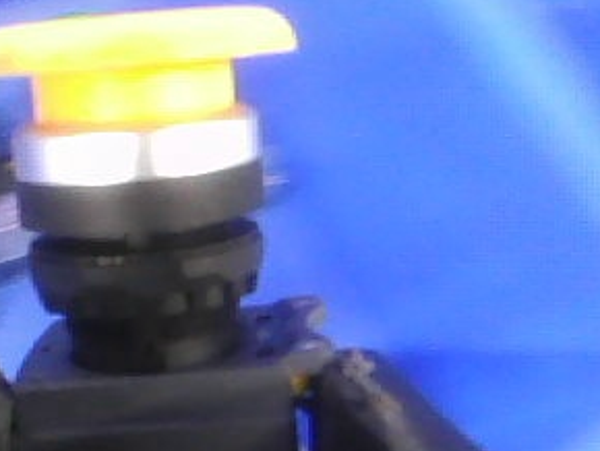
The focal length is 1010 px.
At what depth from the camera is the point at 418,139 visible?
0.331 m

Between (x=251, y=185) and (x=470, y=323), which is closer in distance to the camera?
(x=251, y=185)

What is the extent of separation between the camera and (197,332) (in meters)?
0.108

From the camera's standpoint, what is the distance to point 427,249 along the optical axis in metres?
0.356

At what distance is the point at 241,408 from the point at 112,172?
0.027m

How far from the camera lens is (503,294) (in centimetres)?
33.6

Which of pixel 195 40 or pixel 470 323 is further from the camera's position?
pixel 470 323

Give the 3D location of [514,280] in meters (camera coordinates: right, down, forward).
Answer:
(0.065, 0.017, 0.329)

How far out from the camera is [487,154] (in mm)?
310

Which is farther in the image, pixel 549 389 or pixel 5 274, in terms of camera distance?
pixel 5 274

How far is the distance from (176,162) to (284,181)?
31.0 centimetres

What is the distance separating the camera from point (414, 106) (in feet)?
1.067

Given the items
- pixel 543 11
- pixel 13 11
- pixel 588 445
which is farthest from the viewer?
pixel 13 11

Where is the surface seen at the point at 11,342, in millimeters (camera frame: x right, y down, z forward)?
(-110, 45, 379)

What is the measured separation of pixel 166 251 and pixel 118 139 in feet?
0.045

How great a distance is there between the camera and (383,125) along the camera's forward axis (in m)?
0.342

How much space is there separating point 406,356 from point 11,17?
0.717 ft

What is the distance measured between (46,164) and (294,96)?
0.912ft

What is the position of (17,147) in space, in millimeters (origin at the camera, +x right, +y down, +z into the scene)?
(-30, -8, 106)

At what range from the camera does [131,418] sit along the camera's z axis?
10.4 centimetres

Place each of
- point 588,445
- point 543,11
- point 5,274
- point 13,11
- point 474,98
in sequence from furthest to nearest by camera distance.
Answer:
point 13,11 > point 5,274 > point 543,11 > point 474,98 > point 588,445

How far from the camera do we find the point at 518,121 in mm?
293
